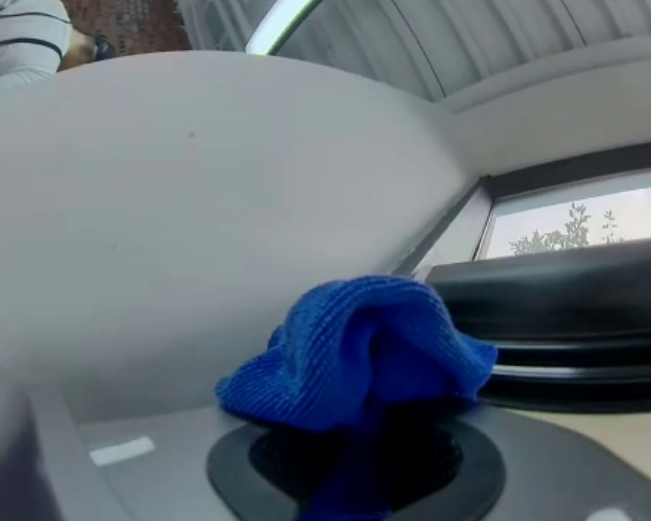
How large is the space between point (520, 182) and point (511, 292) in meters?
0.884

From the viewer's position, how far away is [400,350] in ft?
0.245

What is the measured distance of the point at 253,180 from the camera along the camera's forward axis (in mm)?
174

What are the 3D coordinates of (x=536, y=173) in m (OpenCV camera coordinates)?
(0.771, -0.347, 0.579)

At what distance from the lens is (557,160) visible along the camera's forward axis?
509mm

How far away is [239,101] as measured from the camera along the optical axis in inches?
6.87

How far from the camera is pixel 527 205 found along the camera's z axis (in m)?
0.589

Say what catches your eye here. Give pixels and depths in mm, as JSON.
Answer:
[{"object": "blue cloth", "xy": [350, 346], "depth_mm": 70}]

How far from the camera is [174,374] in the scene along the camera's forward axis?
11.6 cm

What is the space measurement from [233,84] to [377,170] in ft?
0.631

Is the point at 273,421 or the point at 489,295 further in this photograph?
the point at 489,295

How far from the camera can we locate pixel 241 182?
16.8cm

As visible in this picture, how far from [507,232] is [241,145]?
652 mm

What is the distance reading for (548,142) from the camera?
1.669 feet

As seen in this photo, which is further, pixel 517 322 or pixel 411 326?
pixel 517 322

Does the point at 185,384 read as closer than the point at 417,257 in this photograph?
Yes

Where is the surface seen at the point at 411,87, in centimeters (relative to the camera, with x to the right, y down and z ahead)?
(41.6, -92.5, 95.4)

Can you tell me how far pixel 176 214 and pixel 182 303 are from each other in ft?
0.188
